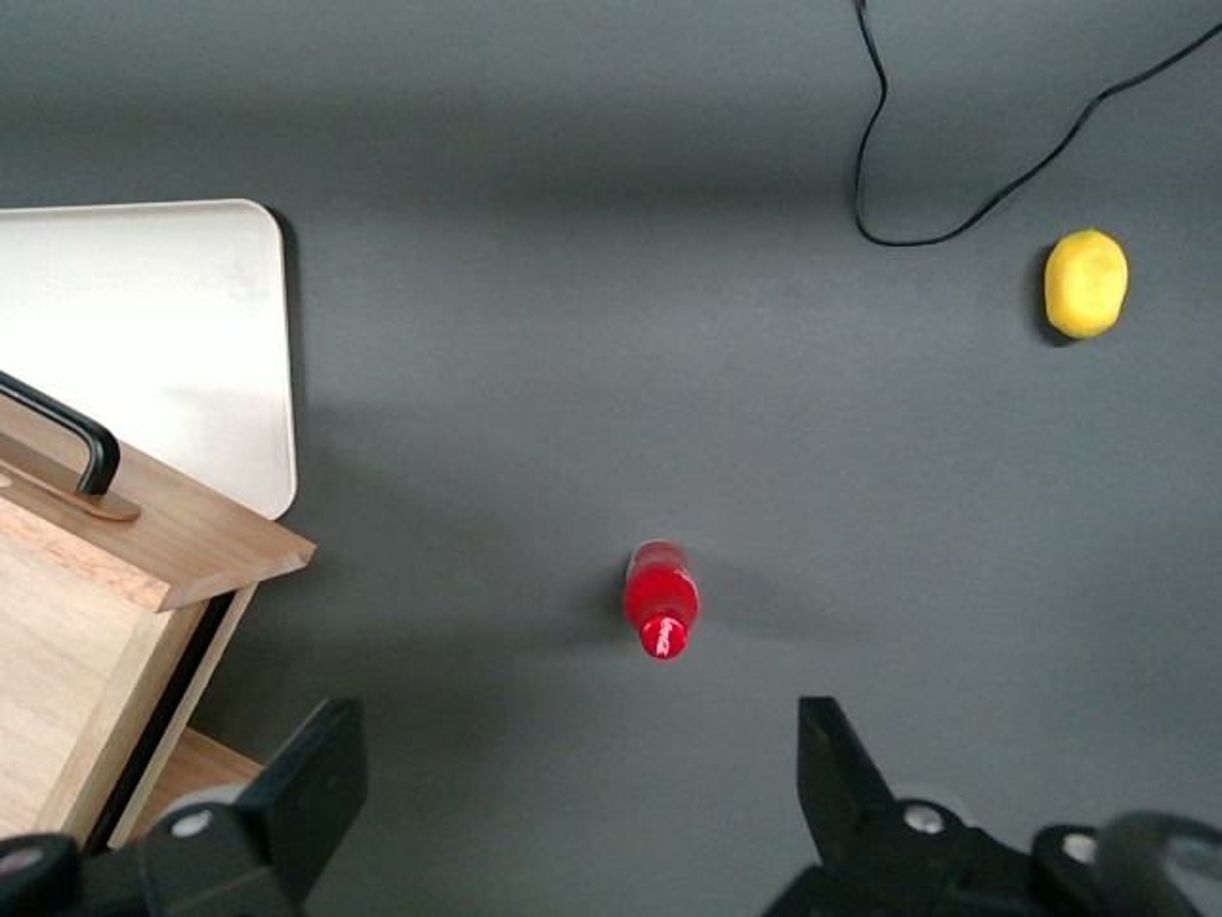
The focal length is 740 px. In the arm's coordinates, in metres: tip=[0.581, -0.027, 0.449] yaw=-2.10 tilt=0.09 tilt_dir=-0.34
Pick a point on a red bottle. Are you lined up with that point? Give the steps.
Red bottle: at (659, 591)
Where the gripper would land: (622, 498)
Offset right in the image: about 0.026 m
Offset up in the image: about -0.047 m
Image right, in the arm's axes = (cos(yaw), sin(yaw)) = (cos(-2.10), sin(-2.10)) = (-0.505, -0.863)
Image up, in the arm's axes = (-sin(yaw), cos(yaw)) = (0.863, -0.505)
Move = offset right * image right + offset up * image up = 0.026 * (-0.505, -0.863) + (-0.047) * (0.863, -0.505) = (-0.054, 0.001) m
Goal = tip + move = (0.581, -0.027) + (-0.054, 0.001) = (0.527, -0.026) m
Distance to move = sqrt((-0.054)^2 + 0.001^2) = 0.054 m
Lined up (within 0.02 m)? 0.054 >= 0.02, so no
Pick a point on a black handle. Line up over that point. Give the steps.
Black handle: at (104, 447)
Where the gripper would land: (622, 498)
Offset right in the image: about -0.247 m
Offset up in the image: about 0.055 m
Image right, in the arm's axes = (cos(yaw), sin(yaw)) = (cos(-2.10), sin(-2.10)) = (-0.505, -0.863)
Image up, in the arm's axes = (-sin(yaw), cos(yaw)) = (0.863, -0.505)
Move = offset right * image right + offset up * image up = -0.247 * (-0.505, -0.863) + 0.055 * (0.863, -0.505) = (0.172, 0.185) m
Goal = tip + move = (0.581, -0.027) + (0.172, 0.185) = (0.753, 0.158) m
Distance to move = sqrt(0.172^2 + 0.185^2) = 0.253 m
Lined up before moving (within 0.02 m)? 0.253 >= 0.02, so no
